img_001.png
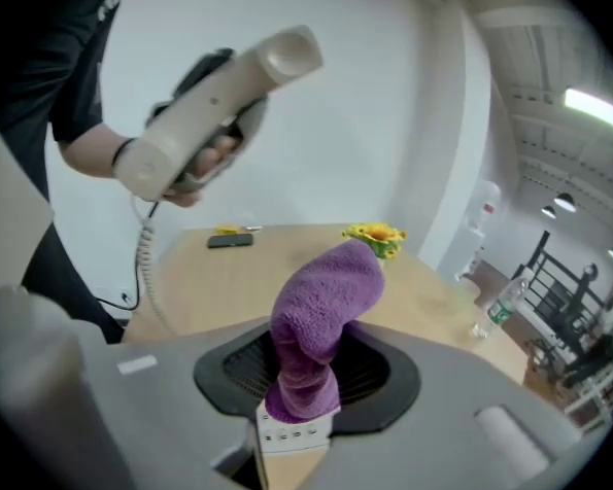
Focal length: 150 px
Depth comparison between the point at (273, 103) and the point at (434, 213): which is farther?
point at (434, 213)
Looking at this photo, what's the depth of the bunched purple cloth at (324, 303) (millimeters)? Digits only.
84
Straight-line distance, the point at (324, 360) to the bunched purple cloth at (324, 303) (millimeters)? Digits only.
36
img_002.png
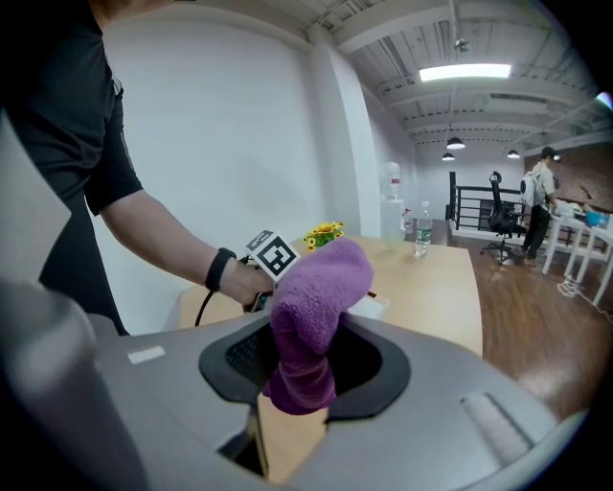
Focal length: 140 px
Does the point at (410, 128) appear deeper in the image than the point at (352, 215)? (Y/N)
Y.
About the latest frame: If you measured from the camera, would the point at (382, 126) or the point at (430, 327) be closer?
point at (430, 327)
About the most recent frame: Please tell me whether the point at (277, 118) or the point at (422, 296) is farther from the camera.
point at (277, 118)
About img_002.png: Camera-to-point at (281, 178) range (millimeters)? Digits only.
926
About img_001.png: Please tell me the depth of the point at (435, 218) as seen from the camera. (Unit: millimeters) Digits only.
797
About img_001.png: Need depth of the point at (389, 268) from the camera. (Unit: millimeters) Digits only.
534
